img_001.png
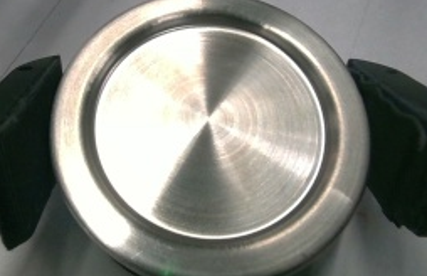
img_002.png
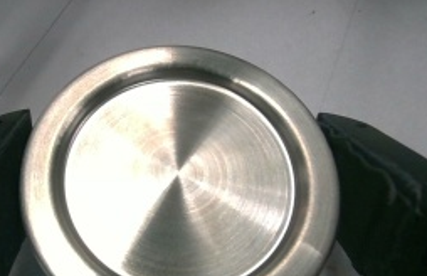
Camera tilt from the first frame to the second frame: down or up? up
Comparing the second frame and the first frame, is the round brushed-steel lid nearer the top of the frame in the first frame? yes
